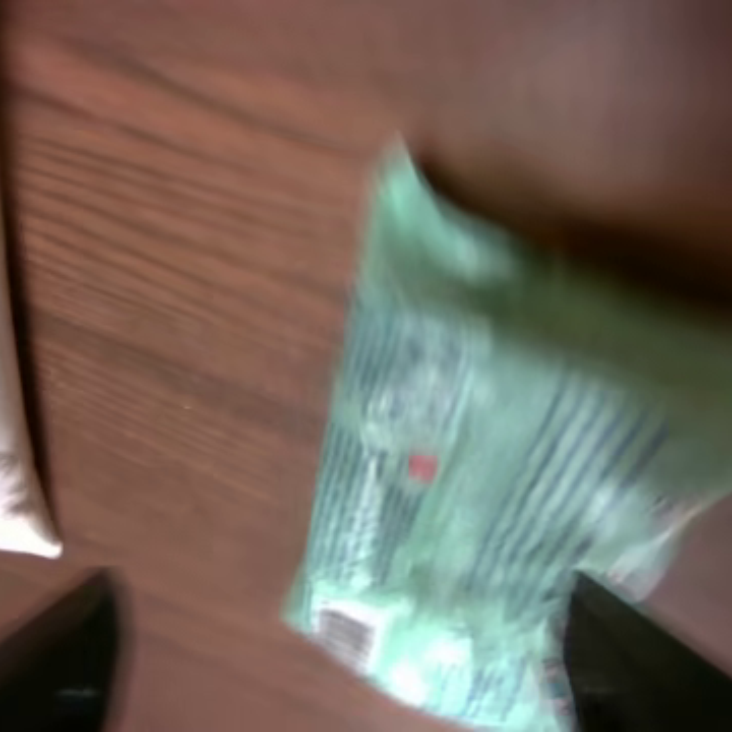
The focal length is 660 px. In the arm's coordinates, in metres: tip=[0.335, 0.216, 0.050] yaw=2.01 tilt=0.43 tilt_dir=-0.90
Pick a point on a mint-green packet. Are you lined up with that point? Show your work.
Mint-green packet: at (554, 413)
Going straight down, the gripper lands at: (414, 464)
Gap right in the image ≈ 0.022 m
Gap up in the image ≈ 0.016 m
Image right, in the arm's axes = (cos(yaw), sin(yaw)) = (cos(2.01), sin(2.01)) = (-0.425, 0.905)
Image up, in the arm's axes = (-sin(yaw), cos(yaw)) = (-0.905, -0.425)
Move = gap right · image right + gap up · image up = 0.022 · (-0.425, 0.905) + 0.016 · (-0.905, -0.425) = (-0.024, 0.013) m
Goal = tip + move = (0.335, 0.216) + (-0.024, 0.013) = (0.311, 0.229) m
Length of the move = √((-0.024)² + 0.013²) = 0.027 m
Lined up (within 0.02 m)? 0.027 ≥ 0.02, so no
